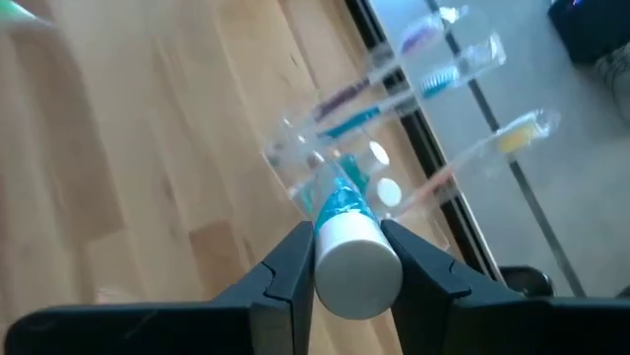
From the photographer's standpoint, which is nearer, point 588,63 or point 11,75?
point 11,75

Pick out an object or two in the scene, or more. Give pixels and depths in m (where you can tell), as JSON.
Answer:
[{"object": "teal white-capped tube", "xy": [345, 232], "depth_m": 0.085}, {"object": "cup", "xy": [330, 163]}]

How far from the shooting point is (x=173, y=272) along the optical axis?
0.878ft

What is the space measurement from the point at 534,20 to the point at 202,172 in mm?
2681

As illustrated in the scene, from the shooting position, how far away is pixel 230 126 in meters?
0.32

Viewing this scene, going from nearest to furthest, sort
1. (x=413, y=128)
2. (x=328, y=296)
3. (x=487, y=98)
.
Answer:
(x=328, y=296), (x=413, y=128), (x=487, y=98)

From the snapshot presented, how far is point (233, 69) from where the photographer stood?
0.34 meters

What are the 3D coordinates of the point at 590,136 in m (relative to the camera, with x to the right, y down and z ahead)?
(1.702, -0.255, 1.997)

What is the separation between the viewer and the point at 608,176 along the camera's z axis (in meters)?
1.95

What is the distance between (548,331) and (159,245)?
0.944 ft

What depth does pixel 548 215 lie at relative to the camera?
169.0 cm

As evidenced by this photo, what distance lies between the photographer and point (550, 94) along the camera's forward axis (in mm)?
1994

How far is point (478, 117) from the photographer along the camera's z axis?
1.71 metres

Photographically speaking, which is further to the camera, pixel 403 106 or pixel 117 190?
pixel 403 106

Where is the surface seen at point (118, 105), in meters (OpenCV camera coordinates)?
(-0.188, -0.066, 0.292)

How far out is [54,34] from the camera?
29.1 centimetres

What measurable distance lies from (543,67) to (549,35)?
0.32 m

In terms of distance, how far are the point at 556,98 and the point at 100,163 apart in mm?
2463
